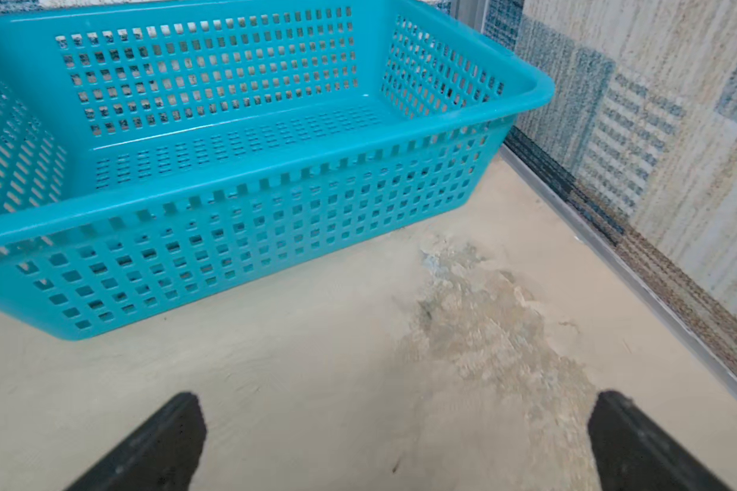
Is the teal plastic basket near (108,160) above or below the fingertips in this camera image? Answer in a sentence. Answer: The teal plastic basket near (108,160) appears above the fingertips in the camera image.
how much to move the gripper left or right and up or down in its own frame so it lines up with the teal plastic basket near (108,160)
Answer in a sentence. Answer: It's 10.0 inches to the left and 1.7 inches down.
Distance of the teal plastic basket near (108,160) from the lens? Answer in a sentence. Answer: That's 13.7 inches.
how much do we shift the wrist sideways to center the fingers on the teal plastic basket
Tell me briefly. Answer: 10.0 inches to the left, more or less.
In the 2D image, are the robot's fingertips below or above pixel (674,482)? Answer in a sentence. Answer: The robot's fingertips appear above pixel (674,482) in the 2D image.
